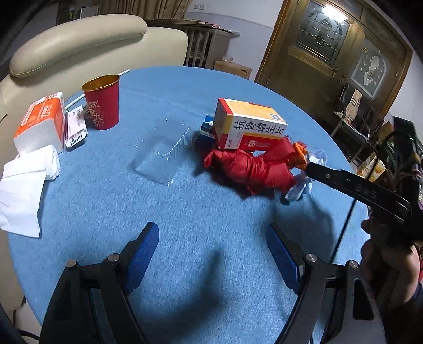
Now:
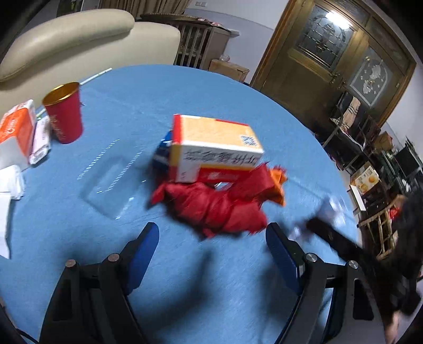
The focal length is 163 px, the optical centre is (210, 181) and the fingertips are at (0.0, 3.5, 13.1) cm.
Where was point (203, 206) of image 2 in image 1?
[246, 166]
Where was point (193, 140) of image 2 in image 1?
[239, 113]
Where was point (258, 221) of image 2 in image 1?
[289, 178]
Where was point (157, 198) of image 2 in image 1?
[207, 163]
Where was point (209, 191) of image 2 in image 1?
[249, 156]
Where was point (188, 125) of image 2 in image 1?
[231, 105]
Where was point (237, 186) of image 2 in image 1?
[269, 152]
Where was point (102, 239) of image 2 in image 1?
[154, 203]
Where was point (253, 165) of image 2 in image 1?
[280, 135]
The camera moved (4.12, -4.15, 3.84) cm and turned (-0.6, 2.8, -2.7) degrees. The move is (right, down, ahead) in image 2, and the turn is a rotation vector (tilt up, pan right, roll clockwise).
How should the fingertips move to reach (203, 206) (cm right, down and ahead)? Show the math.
In image 1: (246, 166)
Lens distortion: small
With the camera's turn undone = (246, 166) rotated by (0.6, -2.8, 2.7) degrees = (238, 166)
Disparity in y = 166 − 206 = -40 px
Pixels from centre = 166 − 181 = -15 px
Depth = (focal length × move down − pixels from centre × move ahead) / disparity = (163 × (-4.15) − (-15) × 3.84) / (-40) = (-676.45 − (-57.6)) / (-40) = -618.85 / (-40) = 15.5 cm
Right of the camera = (x − centre x) × depth / focal length = (203 − 210) × 15.5 / 163 = -0.7 cm
Down from the camera = (y − centre y) × depth / focal length = (206 − 181) × 15.5 / 163 = 2.4 cm
Offset = (right, down, depth) − fingertips = (-0.7, 2.4, 15.5) − (0.0, 3.5, 13.1) = (-0.7, -1.1, 2.4) cm
Between the fingers? no
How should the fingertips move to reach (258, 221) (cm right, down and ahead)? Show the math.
In image 1: (289, 178)
Lens distortion: small
With the camera's turn undone = (289, 178) rotated by (0.6, -2.8, 2.7) degrees = (279, 180)
Disparity in y = 180 − 221 = -41 px
Pixels from centre = 180 − 181 = -1 px
Depth = (focal length × move down − pixels from centre × move ahead) / disparity = (163 × (-4.15) − (-1) × 3.84) / (-41) = (-676.45 − (-3.84)) / (-41) = -672.61 / (-41) = 16.4 cm
Right of the camera ≈ 5.1 cm
Down from the camera ≈ 4.3 cm
Offset = (right, down, depth) − fingertips = (5.1, 4.3, 16.4) − (0.0, 3.5, 13.1) = (5.1, 0.8, 3.3) cm
Between the fingers? no
